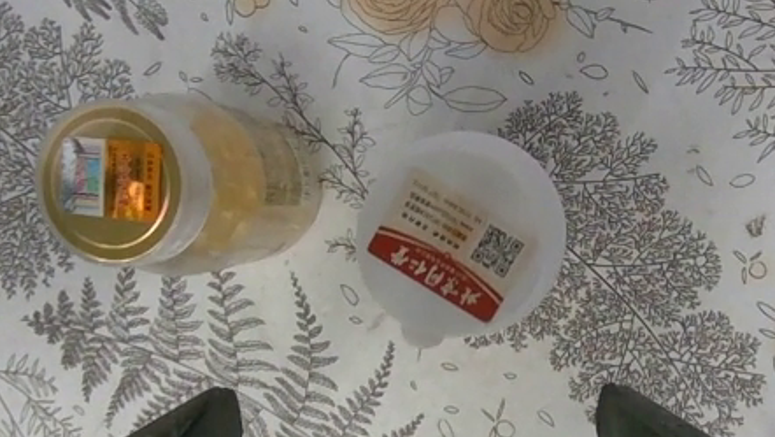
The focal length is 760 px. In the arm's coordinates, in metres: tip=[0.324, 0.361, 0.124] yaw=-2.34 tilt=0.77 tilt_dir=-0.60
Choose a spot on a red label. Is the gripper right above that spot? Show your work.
Red label: at (421, 262)
Going straight down, the gripper lands at: (474, 324)
Offset right in the picture ≈ 0.000 m
Offset up in the picture ≈ 0.028 m
Picture right, in the arm's axes = (cos(yaw), sin(yaw)) = (cos(-2.34), sin(-2.34)) = (-0.696, -0.718)
Picture up, in the arm's axes = (-sin(yaw), cos(yaw)) = (0.718, -0.696)
Move = offset right * picture right + offset up * picture up = 0.000 * (-0.696, -0.718) + 0.028 * (0.718, -0.696) = (0.020, -0.019) m
New position = tip + move = (0.324, 0.361) + (0.020, -0.019) = (0.344, 0.342) m
Length of the move = sqrt(0.020^2 + (-0.019)^2) = 0.028 m
Lined up (within 0.02 m)? 0.028 >= 0.02, so no
